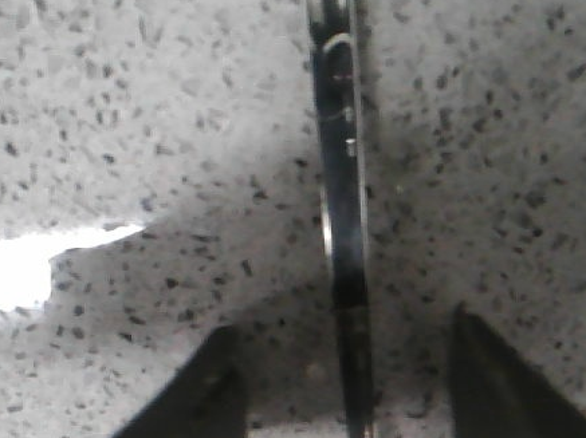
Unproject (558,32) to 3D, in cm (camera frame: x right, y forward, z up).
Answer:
(4.5, 10.9, 3.2)

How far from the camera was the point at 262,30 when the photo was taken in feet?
0.360

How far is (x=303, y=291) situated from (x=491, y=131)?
0.145 ft

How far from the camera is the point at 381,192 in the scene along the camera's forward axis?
0.382 ft

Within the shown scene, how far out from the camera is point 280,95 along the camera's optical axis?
11.2 cm

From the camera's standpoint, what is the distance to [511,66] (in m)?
0.111

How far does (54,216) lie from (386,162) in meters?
0.059

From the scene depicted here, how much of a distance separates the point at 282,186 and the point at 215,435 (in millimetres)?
44

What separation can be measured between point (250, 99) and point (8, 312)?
5.8 centimetres

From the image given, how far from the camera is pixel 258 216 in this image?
11.8 centimetres

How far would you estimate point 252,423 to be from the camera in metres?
0.129

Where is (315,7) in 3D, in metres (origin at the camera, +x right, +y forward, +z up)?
(0.004, 0.108, 0.035)

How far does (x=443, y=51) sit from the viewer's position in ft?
0.362

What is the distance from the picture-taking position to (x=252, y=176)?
0.116 metres

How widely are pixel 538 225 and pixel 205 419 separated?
68 mm

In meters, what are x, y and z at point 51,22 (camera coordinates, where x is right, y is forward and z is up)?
(-0.039, 0.110, 0.032)

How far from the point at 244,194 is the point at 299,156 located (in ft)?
0.039

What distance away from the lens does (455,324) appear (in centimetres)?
11.3
